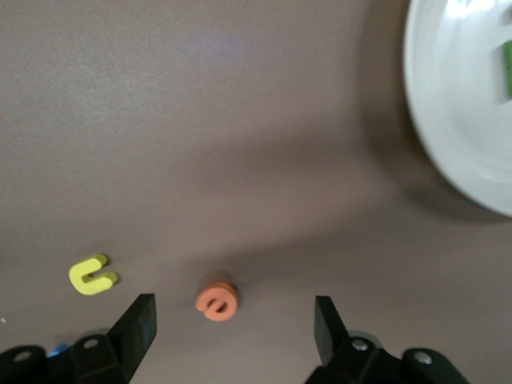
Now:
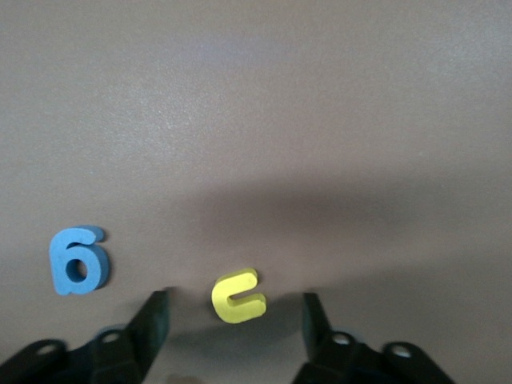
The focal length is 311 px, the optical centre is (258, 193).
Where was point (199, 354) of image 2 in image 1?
[75, 318]
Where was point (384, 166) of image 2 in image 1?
[190, 171]
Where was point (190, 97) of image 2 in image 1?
[25, 127]
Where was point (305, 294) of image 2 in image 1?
on the gripper
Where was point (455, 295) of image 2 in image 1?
[260, 264]
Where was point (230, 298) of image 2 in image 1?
[87, 277]
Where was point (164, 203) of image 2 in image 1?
[23, 212]
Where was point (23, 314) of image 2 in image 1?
out of view
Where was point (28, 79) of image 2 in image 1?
out of view
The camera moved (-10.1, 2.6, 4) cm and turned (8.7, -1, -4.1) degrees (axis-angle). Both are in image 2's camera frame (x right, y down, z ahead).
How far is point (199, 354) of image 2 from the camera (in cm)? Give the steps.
Same point in image 1: (75, 318)
Lens distortion: small
Corrected for the turn = (75, 318) rotated by (-8.7, 1, 4.1) degrees = (58, 360)
Parallax in x = 58 - 199 = -141 px
Pixels from centre = 58 - 258 = -200 px
Depth = (focal length · move right - pixels from centre · move ahead) / parallax = (311 · (-10.1) - (-200) · 4) / (-141) = (-3141.1 - (-800)) / (-141) = -2341.1 / (-141) = 16.6 cm
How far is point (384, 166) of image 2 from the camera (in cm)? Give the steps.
Same point in image 1: (190, 171)
Lens distortion: small
Corrected for the turn = (190, 171) rotated by (-8.7, 1, 4.1) degrees = (196, 214)
Parallax in x = 196 - 384 = -188 px
Pixels from centre = 196 - 258 = -62 px
Depth = (focal length · move right - pixels from centre · move ahead) / parallax = (311 · (-10.1) - (-62) · 4) / (-188) = (-3141.1 - (-248)) / (-188) = -2893.1 / (-188) = 15.4 cm
